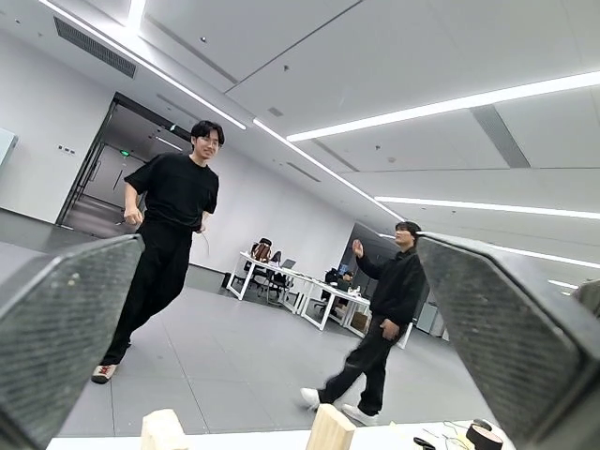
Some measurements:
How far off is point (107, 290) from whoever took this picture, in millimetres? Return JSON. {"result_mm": 74}
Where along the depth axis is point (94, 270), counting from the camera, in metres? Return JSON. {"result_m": 0.069}
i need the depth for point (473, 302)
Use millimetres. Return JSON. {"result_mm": 66}
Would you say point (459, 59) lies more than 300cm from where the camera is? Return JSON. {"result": false}
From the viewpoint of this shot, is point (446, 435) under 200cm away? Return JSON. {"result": true}
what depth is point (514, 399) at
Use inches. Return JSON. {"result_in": 2.2}
